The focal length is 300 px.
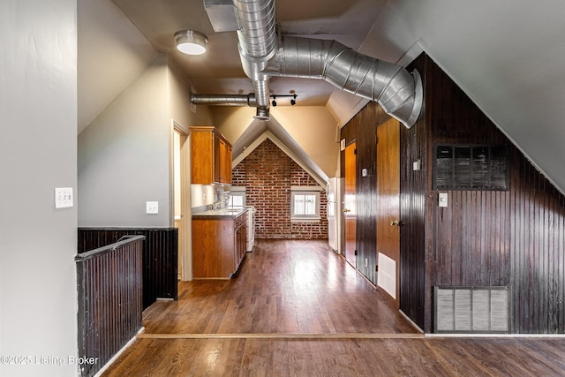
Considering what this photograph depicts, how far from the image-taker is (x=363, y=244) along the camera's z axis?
14.6 ft

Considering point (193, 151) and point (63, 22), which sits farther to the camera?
point (193, 151)

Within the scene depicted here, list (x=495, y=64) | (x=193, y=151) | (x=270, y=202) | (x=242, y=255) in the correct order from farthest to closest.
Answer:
(x=270, y=202) > (x=242, y=255) > (x=193, y=151) > (x=495, y=64)

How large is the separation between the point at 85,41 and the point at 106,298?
208 cm

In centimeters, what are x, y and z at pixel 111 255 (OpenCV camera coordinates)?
(-124, 49, 221)

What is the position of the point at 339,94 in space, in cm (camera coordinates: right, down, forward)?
(92, -153, 491)

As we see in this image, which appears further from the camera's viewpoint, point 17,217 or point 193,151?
point 193,151

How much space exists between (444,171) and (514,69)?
2.90ft

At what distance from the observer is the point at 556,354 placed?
236 cm

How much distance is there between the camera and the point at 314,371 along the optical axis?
6.86 feet

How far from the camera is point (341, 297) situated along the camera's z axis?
354 cm

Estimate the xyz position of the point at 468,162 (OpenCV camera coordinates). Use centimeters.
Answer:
(161, -22, 263)

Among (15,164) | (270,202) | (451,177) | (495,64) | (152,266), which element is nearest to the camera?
(15,164)

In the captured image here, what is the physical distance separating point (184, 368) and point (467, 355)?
2110 mm

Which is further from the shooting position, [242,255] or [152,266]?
[242,255]

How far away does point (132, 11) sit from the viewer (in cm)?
265

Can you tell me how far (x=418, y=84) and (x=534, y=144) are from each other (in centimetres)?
105

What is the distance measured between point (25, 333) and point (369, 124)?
3960 mm

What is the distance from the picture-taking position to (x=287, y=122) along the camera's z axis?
5.98 metres

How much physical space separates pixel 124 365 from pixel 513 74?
11.4 ft

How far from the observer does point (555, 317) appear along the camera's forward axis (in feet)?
8.75

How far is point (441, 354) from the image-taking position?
233cm

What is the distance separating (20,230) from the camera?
1436 millimetres
